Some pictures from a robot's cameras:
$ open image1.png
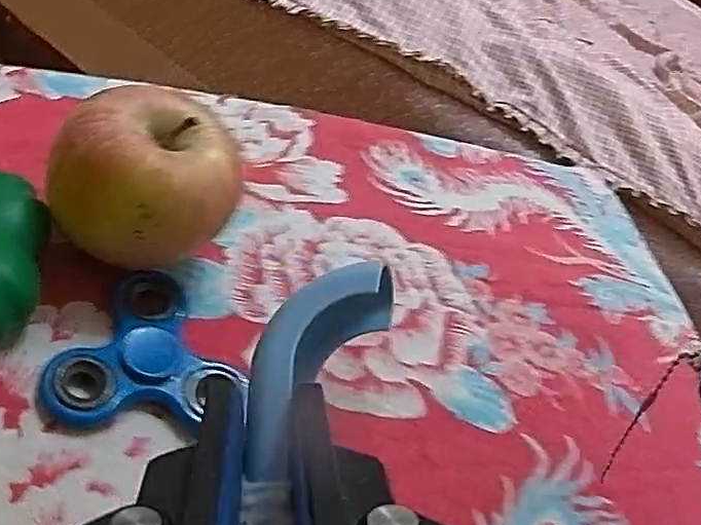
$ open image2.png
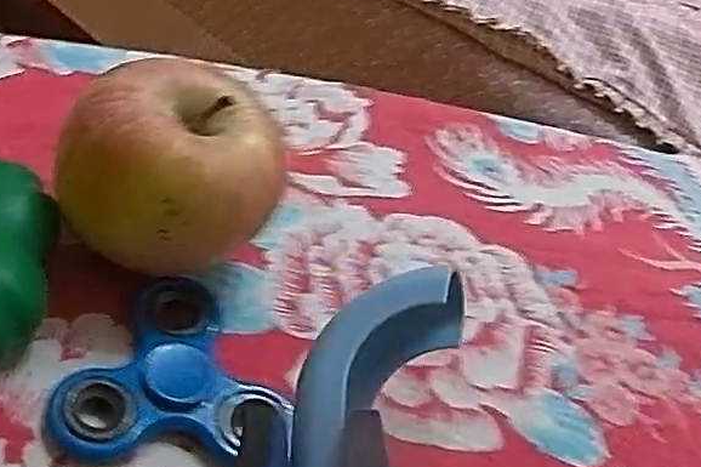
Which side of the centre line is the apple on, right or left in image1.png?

Left

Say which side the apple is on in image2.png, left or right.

Left

